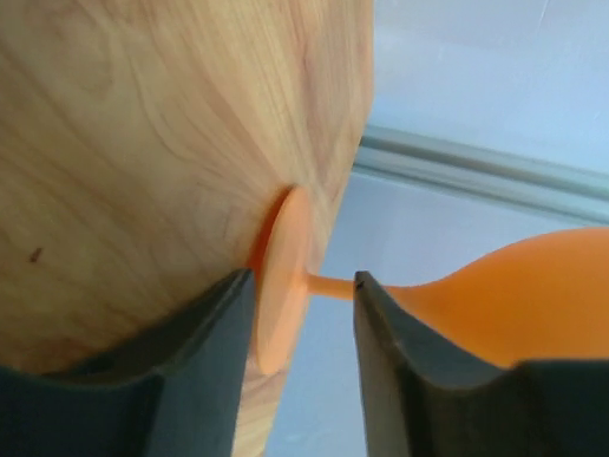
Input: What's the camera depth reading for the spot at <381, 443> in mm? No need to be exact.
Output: roughly 80 millimetres
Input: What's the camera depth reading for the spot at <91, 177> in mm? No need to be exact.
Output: roughly 73 millimetres
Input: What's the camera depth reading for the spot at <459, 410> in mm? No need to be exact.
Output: roughly 45 millimetres
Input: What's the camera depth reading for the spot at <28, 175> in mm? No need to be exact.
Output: roughly 61 millimetres
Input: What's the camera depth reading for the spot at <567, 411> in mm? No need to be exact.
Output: roughly 31 millimetres
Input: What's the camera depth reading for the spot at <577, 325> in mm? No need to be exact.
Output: roughly 132 millimetres
